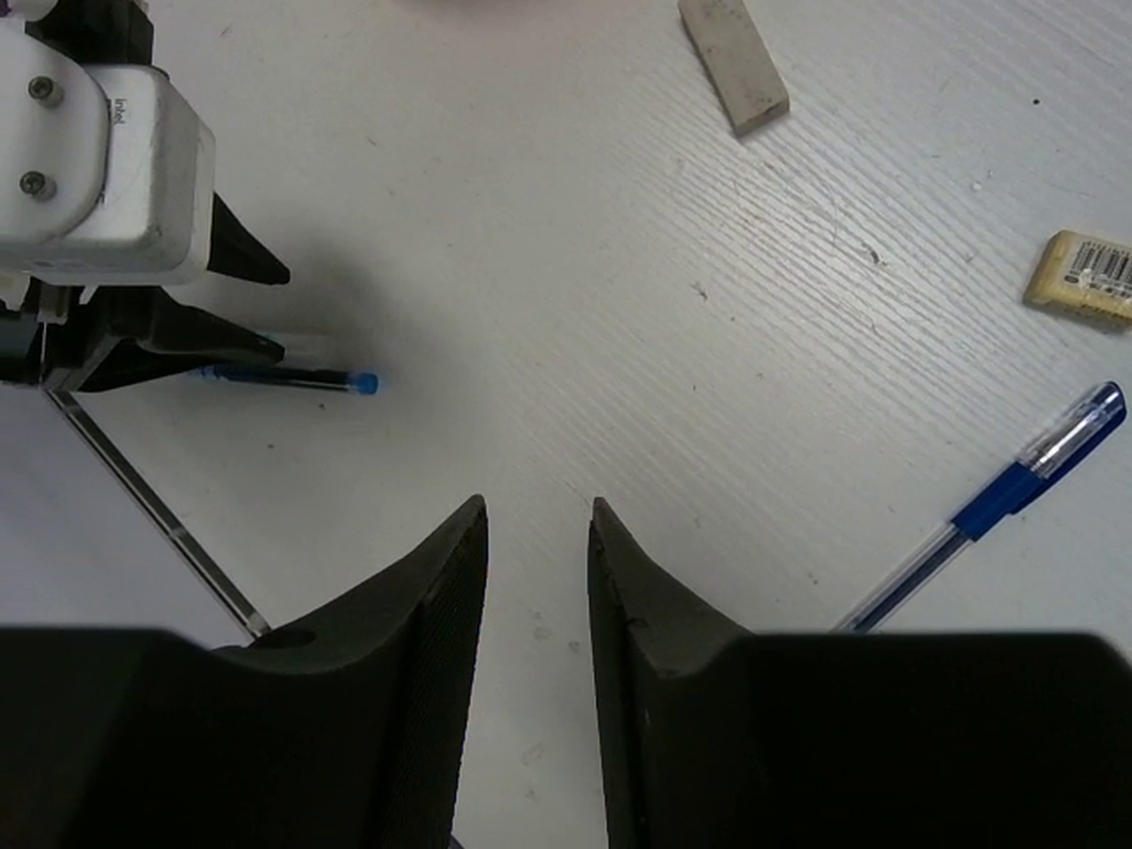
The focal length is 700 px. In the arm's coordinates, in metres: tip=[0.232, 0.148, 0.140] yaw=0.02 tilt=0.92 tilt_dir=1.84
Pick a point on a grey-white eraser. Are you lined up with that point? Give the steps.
Grey-white eraser: pixel (734, 64)
Going straight down, the gripper lands at: (653, 477)
Error right in the image ≈ 0.032 m
Error up in the image ≈ 0.150 m
Image right, in the arm's axes = (cos(yaw), sin(yaw)) = (cos(0.02), sin(0.02)) = (1.000, 0.020)
Image up, in the arm's axes = (-sin(yaw), cos(yaw)) = (-0.020, 1.000)
Move = error right × image right + error up × image up = 0.032 × (1.000, 0.020) + 0.150 × (-0.020, 1.000) = (0.029, 0.151) m
Target = tip + move = (0.232, 0.148) + (0.029, 0.151) = (0.261, 0.299) m
Length of the move = √(0.029² + 0.151²) = 0.154 m
Lined up (within 0.02 m)? 0.154 ≥ 0.02, so no
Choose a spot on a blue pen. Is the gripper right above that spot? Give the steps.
Blue pen: pixel (991, 510)
Going straight down, the gripper lands at: (653, 477)
Error right in the image ≈ 0.117 m
Error up in the image ≈ -0.008 m
Image right, in the arm's axes = (cos(yaw), sin(yaw)) = (cos(0.02), sin(0.02)) = (1.000, 0.020)
Image up, in the arm's axes = (-sin(yaw), cos(yaw)) = (-0.020, 1.000)
Move = error right × image right + error up × image up = 0.117 × (1.000, 0.020) + (-0.008) × (-0.020, 1.000) = (0.117, -0.006) m
Target = tip + move = (0.232, 0.148) + (0.117, -0.006) = (0.349, 0.142) m
Length of the move = √(0.117² + (-0.006)²) = 0.117 m
Lined up (within 0.02 m)? 0.117 ≥ 0.02, so no
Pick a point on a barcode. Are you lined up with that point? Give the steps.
Barcode: pixel (1083, 276)
Going straight down, the gripper lands at: (653, 477)
Error right in the image ≈ 0.139 m
Error up in the image ≈ 0.067 m
Image right, in the arm's axes = (cos(yaw), sin(yaw)) = (cos(0.02), sin(0.02)) = (1.000, 0.020)
Image up, in the arm's axes = (-sin(yaw), cos(yaw)) = (-0.020, 1.000)
Move = error right × image right + error up × image up = 0.139 × (1.000, 0.020) + 0.067 × (-0.020, 1.000) = (0.138, 0.070) m
Target = tip + move = (0.232, 0.148) + (0.138, 0.070) = (0.370, 0.218) m
Length of the move = √(0.138² + 0.070²) = 0.155 m
Lined up (within 0.02 m)? 0.155 ≥ 0.02, so no
